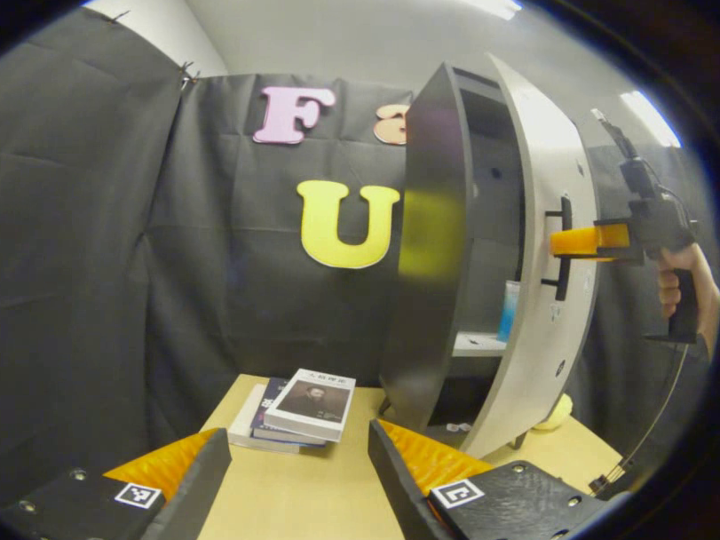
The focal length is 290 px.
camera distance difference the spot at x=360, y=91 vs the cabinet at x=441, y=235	0.475 m
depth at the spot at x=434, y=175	0.575 m
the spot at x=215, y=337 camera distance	0.825 m
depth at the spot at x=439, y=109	0.520 m
